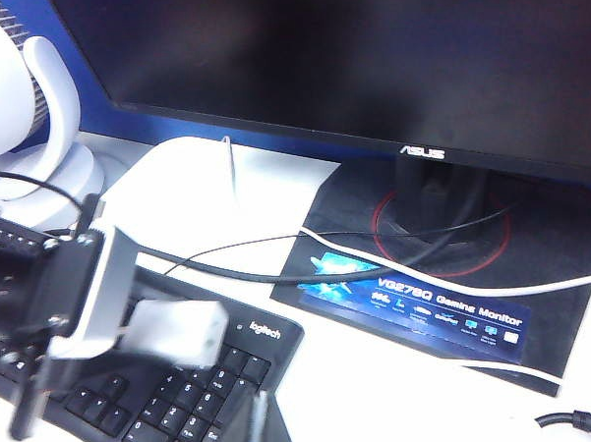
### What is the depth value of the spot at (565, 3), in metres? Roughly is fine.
0.20 m

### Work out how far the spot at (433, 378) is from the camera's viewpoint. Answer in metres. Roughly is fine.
0.34 m

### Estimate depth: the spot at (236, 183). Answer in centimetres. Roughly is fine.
55 cm

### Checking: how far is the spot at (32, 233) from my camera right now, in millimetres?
517 mm

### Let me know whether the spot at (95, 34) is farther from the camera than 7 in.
yes

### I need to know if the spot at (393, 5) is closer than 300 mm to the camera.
yes

